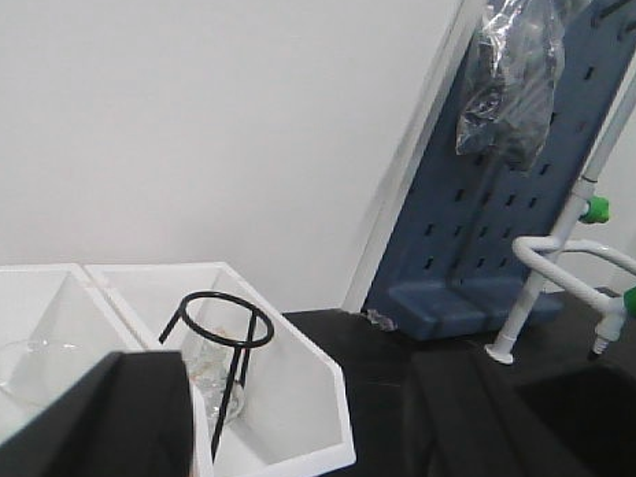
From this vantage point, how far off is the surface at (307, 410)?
57 centimetres
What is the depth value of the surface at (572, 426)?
98 centimetres
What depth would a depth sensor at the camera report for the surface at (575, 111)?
103 centimetres
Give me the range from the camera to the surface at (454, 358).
11 centimetres
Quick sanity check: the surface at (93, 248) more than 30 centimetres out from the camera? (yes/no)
Yes
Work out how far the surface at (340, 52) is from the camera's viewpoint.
73 centimetres
